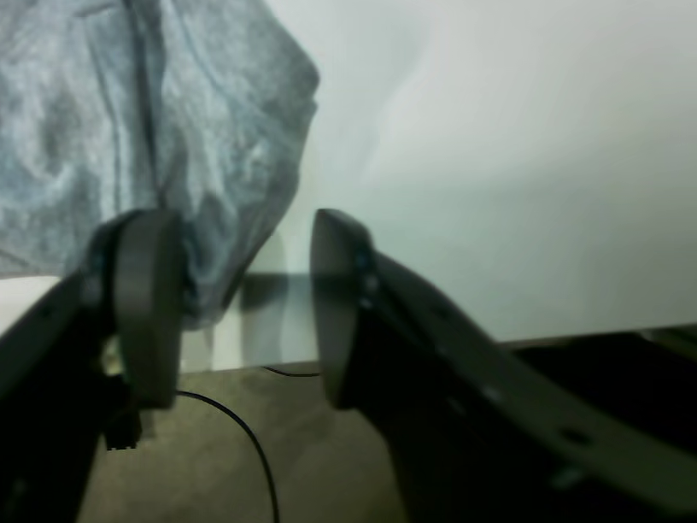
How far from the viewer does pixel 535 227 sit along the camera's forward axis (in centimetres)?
15.4

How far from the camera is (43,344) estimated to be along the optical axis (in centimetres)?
6.4

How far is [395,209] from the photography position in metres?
0.146

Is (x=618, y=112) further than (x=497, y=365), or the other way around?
(x=618, y=112)

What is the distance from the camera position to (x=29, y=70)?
0.104m

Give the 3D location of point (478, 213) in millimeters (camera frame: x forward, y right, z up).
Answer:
(150, 38, 14)

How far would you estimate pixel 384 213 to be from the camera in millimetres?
146

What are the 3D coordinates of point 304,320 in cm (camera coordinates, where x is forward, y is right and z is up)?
(14.9, -1.5, -1.9)

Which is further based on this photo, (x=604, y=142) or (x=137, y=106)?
(x=604, y=142)

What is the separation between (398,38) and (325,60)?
0.81 inches

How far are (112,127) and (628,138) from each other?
144mm

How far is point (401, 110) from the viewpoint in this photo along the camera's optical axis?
0.455 ft

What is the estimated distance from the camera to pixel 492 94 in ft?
0.465

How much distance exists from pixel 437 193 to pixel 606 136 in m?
0.051

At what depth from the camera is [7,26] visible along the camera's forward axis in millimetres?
103

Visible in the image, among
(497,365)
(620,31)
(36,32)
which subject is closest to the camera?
(497,365)

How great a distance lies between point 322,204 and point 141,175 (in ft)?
0.177

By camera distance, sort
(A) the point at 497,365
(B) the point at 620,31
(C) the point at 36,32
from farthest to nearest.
1. (B) the point at 620,31
2. (C) the point at 36,32
3. (A) the point at 497,365

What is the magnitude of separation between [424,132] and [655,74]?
2.61 inches

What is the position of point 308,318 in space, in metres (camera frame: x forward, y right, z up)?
(0.149, -0.013, -0.018)

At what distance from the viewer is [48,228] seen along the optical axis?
4.28 inches

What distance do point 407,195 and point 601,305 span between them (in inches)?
2.92

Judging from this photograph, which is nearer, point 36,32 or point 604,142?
point 36,32
